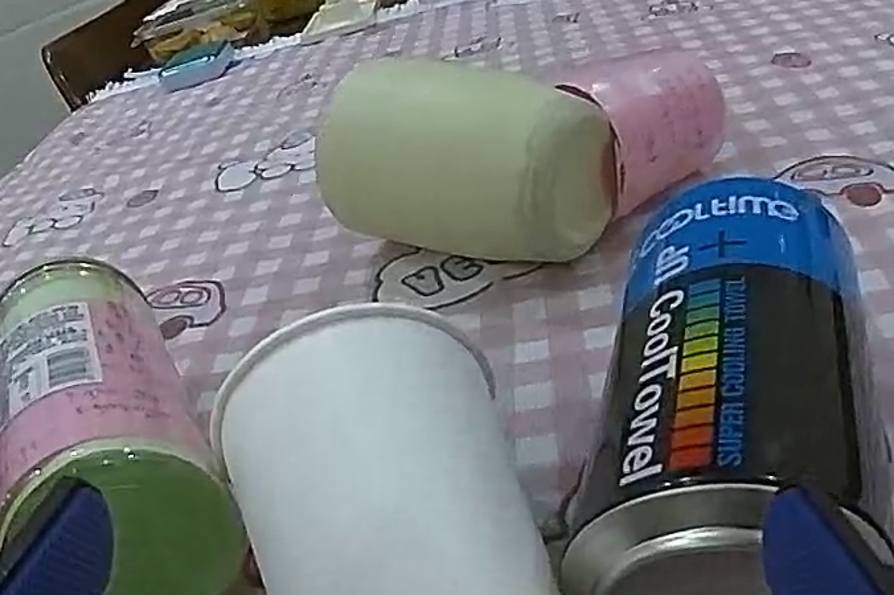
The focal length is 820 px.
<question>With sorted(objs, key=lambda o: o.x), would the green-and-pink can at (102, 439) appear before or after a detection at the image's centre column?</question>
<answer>before</answer>
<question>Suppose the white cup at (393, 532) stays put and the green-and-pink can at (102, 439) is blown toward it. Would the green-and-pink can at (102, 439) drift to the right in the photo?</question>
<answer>yes</answer>
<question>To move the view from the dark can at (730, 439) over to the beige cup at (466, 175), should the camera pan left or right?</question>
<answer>left</answer>
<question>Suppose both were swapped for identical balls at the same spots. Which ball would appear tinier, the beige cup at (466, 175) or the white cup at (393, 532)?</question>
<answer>the beige cup</answer>
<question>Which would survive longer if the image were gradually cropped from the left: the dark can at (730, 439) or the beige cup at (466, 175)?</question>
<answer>the dark can</answer>
